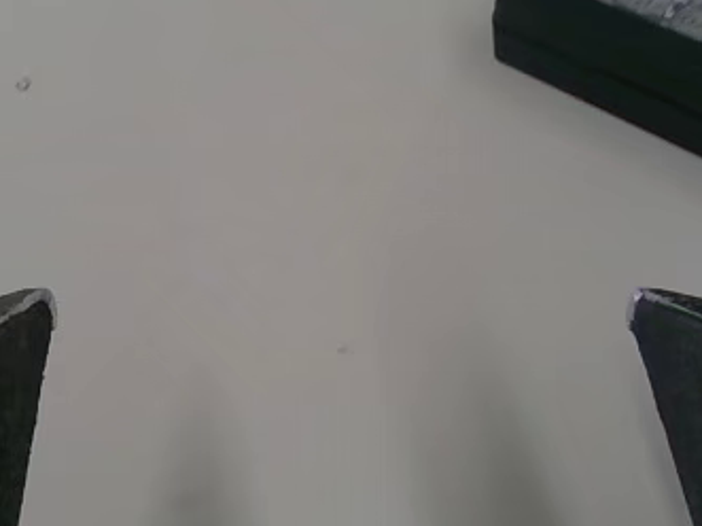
depth at the point at 194,469	5.3 in.
the point at 427,499 distance from lens	5.1 in.
estimated depth of the point at 683,467	3.7 in.
the point at 531,501 to the point at 683,467 straight line	1.4 in.
dist the point at 461,39 to the point at 669,314	4.0 in.
the point at 427,499 / the point at 194,469 distance	1.5 in.
the point at 669,314 or the point at 459,39 farther away	The point at 459,39.
the point at 461,39 z-depth	7.2 in.
